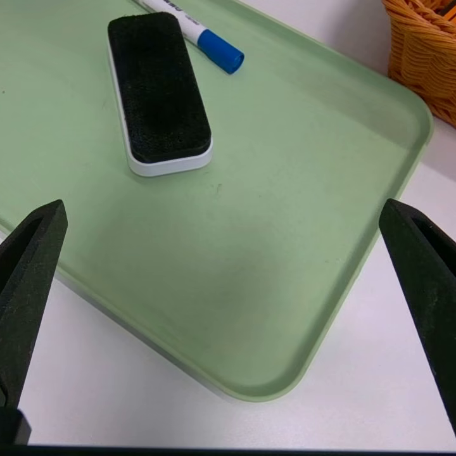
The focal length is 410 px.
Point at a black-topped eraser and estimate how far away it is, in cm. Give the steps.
Location: (164, 121)
Endpoints: (118, 100), (197, 86)
Size in the image = √((197 − 118)² + (100 − 86)²) = 80 px
Actual size ≈ 5.5 cm
Depth = focal length × actual size ÷ size in the image = 410 × 5.5 ÷ 80 = 28.2 cm
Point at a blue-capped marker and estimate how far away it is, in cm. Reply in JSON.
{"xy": [226, 56], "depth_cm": 32.1}
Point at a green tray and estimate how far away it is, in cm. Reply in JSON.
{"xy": [215, 252], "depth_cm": 27.6}
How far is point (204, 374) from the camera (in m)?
0.24
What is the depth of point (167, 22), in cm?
30.4
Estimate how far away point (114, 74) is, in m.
0.29
